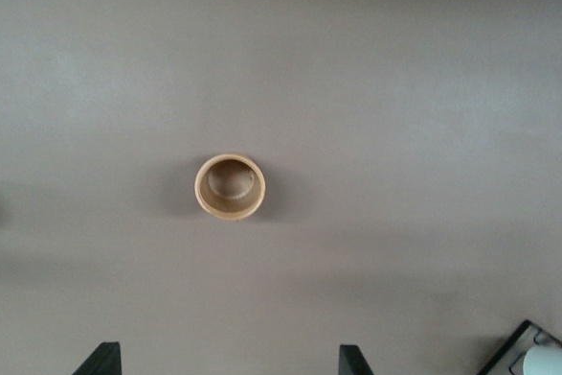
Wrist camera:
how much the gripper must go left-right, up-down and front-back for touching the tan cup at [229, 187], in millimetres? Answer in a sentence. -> I'd say 29 millimetres to the left, 60 millimetres up and 405 millimetres forward.
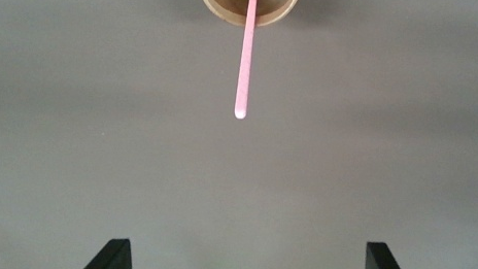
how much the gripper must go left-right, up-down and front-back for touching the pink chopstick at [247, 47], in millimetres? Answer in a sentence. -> I'd say 12 millimetres to the left, 87 millimetres up and 155 millimetres forward.
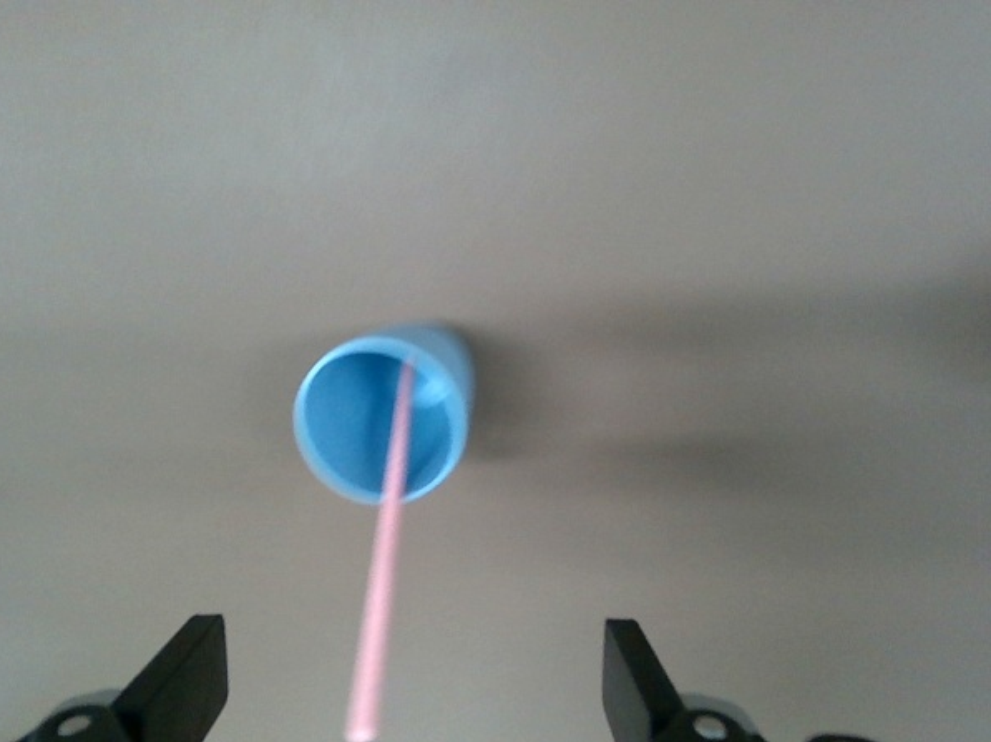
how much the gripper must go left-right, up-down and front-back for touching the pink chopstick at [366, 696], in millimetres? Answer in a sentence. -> I'd say 28 millimetres to the left, 72 millimetres down and 90 millimetres forward.
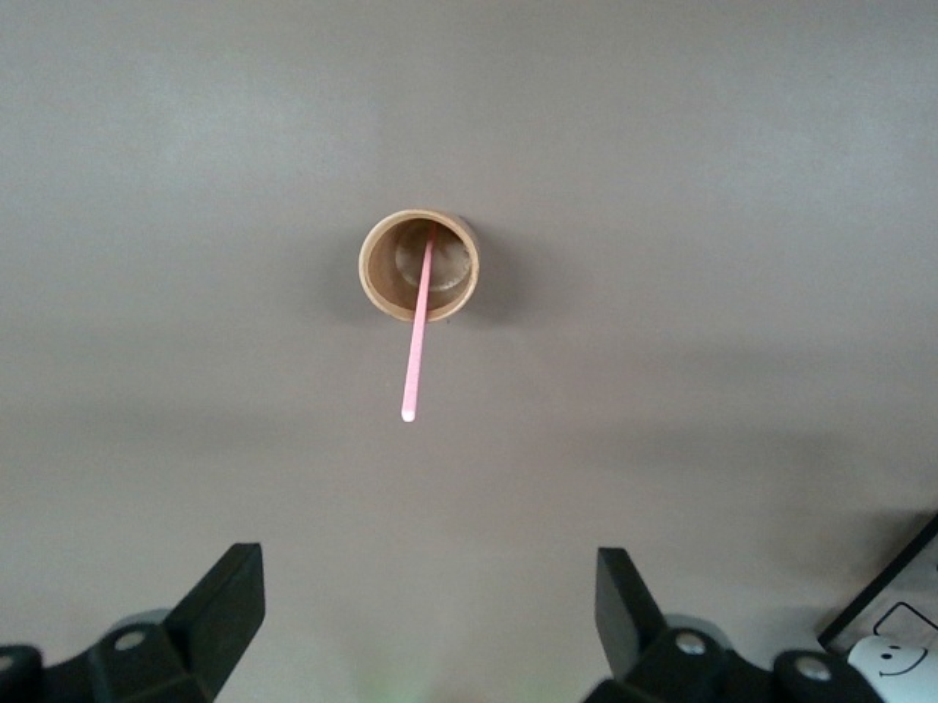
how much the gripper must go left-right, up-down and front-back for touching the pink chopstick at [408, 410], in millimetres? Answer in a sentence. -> I'd say 27 millimetres to the left, 4 millimetres up and 185 millimetres forward.
